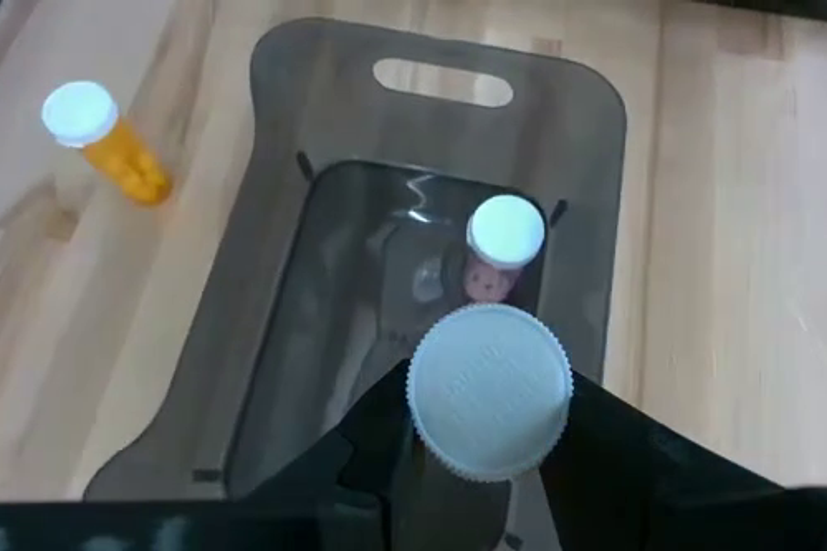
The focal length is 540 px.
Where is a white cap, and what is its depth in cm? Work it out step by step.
Position in the image: (81, 113)
Edges: (53, 133), (107, 92)
Size in pixels = √((107 − 53)² + (133 − 92)²) = 68 px
Physical size ≈ 2.6 cm
Distance from the camera = focal length × physical size ÷ size in pixels = 540 × 2.6 ÷ 68 = 20.6 cm
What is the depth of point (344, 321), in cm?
24.8
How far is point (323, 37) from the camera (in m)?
0.205
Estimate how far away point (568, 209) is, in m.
0.248
